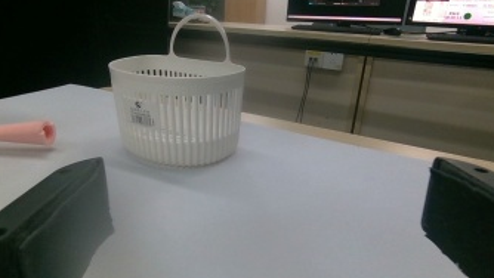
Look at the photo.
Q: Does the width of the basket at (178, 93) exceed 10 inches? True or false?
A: False
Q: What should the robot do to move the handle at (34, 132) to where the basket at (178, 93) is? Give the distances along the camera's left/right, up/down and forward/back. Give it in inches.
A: 6.7 inches right; 1.4 inches up; 1.8 inches back
